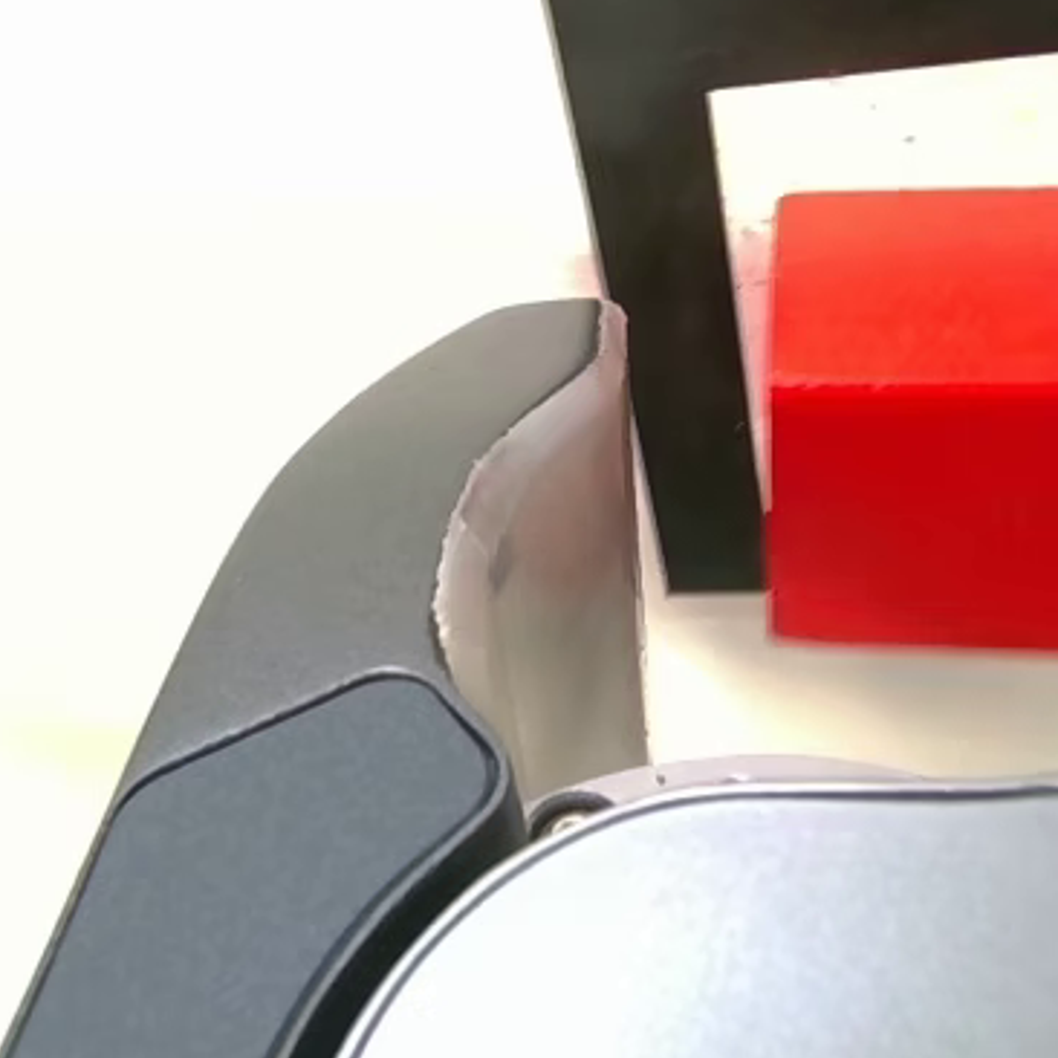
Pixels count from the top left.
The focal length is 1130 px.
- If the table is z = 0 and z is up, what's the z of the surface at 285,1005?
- It's 10.8 cm up.
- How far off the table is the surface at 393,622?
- It's 8.2 cm up.
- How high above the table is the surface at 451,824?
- Its height is 9.7 cm.
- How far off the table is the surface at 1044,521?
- Its height is 4.2 cm.
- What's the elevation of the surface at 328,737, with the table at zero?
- Its height is 9.2 cm.
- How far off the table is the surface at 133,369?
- It's 0.0 cm up.
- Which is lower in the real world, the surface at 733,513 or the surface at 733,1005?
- It's the surface at 733,513.
